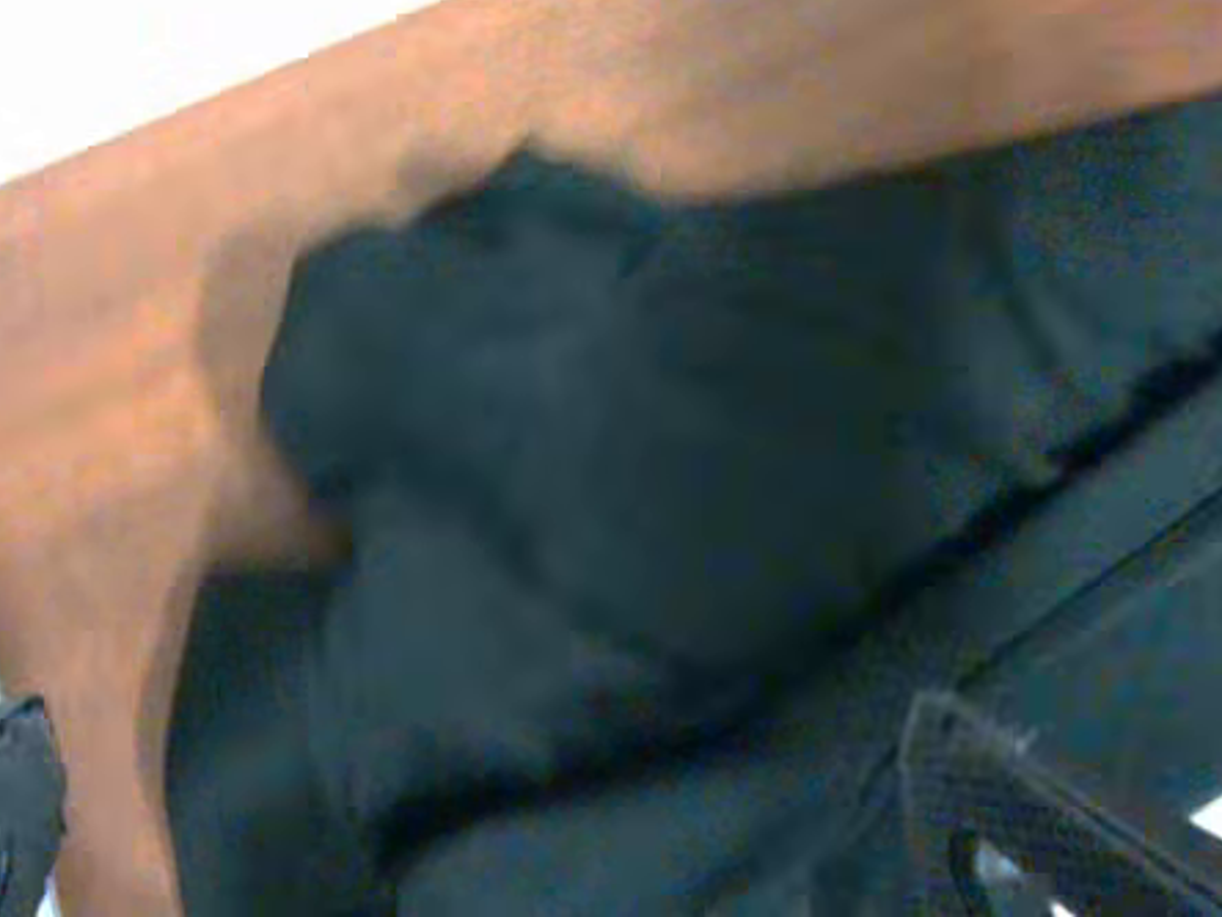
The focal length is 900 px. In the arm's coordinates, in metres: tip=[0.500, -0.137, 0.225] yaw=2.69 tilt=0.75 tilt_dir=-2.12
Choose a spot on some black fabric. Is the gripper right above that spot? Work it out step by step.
Black fabric: at (705, 395)
Spot straight below the gripper: (424, 706)
Offset right in the image ≈ 0.111 m
Offset up in the image ≈ 0.120 m
Image right, in the arm's axes = (cos(yaw), sin(yaw)) = (cos(2.69), sin(2.69)) = (-0.900, 0.436)
Image up, in the arm's axes = (-sin(yaw), cos(yaw)) = (-0.436, -0.900)
Move = offset right · image right + offset up · image up = 0.111 · (-0.900, 0.436) + 0.120 · (-0.436, -0.900) = (-0.152, -0.060) m
Goal = tip + move = (0.500, -0.137) + (-0.152, -0.060) = (0.348, -0.197) m
Length of the move = √((-0.152)² + (-0.060)²) = 0.163 m
Lined up (within 0.02 m)? 0.163 ≥ 0.02, so no
